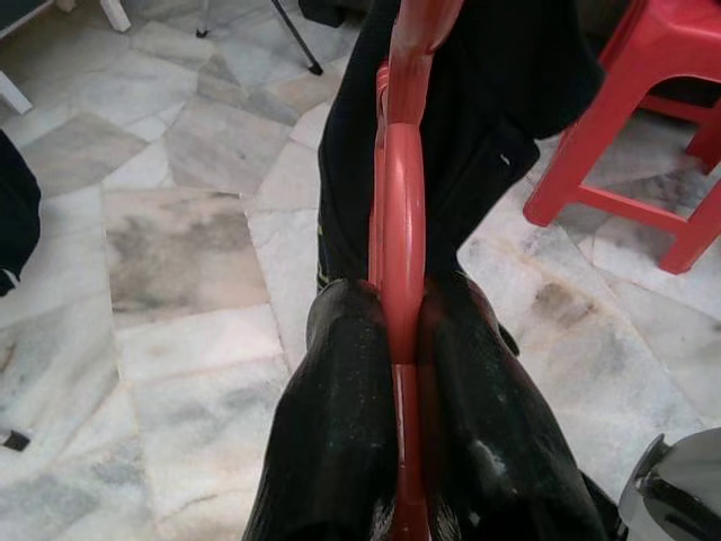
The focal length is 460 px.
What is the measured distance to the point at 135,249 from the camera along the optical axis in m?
0.992

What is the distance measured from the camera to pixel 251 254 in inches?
38.38

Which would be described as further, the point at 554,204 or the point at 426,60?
the point at 554,204

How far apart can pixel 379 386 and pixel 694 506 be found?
350 millimetres

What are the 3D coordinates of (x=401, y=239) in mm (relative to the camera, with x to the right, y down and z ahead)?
(7, -6, 89)

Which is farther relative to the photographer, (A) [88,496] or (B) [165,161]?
(B) [165,161]

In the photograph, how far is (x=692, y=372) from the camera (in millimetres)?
852

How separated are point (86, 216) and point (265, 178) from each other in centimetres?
42.2

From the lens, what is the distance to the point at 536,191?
3.238 ft

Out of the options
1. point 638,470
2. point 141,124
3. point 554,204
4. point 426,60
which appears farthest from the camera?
point 141,124

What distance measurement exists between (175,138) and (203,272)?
420 mm

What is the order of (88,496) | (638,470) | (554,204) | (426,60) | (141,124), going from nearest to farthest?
(426,60)
(638,470)
(88,496)
(554,204)
(141,124)

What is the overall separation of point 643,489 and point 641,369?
0.607 metres

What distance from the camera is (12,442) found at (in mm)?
784

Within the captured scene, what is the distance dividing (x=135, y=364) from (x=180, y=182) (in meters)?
0.448

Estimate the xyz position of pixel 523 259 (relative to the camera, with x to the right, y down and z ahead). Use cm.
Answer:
(34.3, -1.9, 97.9)

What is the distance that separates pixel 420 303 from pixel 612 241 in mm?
1052

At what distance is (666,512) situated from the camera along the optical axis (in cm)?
31.5

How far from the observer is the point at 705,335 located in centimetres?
88.7

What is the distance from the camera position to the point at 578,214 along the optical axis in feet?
3.370

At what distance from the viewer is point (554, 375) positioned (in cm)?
85.7

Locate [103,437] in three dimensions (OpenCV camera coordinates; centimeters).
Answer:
(-46.5, 30.1, 80.1)

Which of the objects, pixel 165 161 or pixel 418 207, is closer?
pixel 418 207
